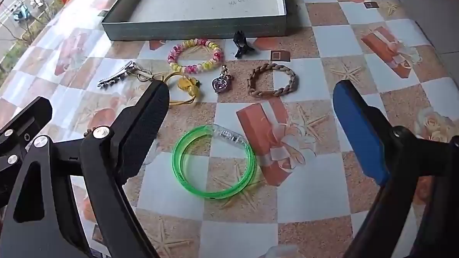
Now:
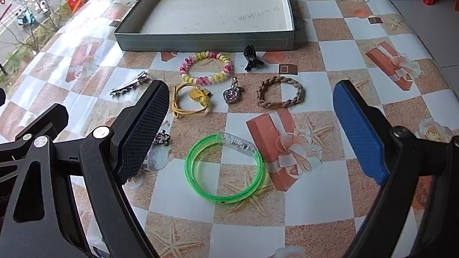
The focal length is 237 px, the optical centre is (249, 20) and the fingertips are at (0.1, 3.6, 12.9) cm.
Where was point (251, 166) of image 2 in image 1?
[241, 160]
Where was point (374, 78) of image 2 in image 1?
[371, 65]
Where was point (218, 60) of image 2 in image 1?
[207, 47]
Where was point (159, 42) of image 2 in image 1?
[147, 30]
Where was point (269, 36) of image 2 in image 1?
[260, 21]
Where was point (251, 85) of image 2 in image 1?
[241, 73]
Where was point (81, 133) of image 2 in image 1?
[69, 128]
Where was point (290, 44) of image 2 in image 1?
[282, 29]
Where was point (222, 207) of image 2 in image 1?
[211, 203]
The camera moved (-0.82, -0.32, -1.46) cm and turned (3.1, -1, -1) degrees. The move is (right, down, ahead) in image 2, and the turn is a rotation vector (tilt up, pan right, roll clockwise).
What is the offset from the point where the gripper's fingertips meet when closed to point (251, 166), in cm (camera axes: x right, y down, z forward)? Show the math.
Same point in image 1: (241, 160)
Lens distortion: too large to triangulate
Depth ≈ 20.3 cm
Right of the camera ≈ 0.1 cm
Down from the camera ≈ 14.5 cm
From the fingertips = (right, down, depth) − fingertips = (0.1, 14.5, 20.3) − (0.1, 3.6, 12.9) = (0.0, 10.9, 7.4) cm
Between the fingers? no
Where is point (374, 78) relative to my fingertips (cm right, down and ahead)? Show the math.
Same point in image 1: (371, 65)
Lens distortion: too large to triangulate
Depth ≈ 28.6 cm
Right of the camera ≈ 17.1 cm
Down from the camera ≈ 7.9 cm
From the fingertips = (right, down, depth) − fingertips = (17.1, 7.9, 28.6) − (0.1, 3.6, 12.9) = (17.0, 4.3, 15.7) cm
Between the fingers? no
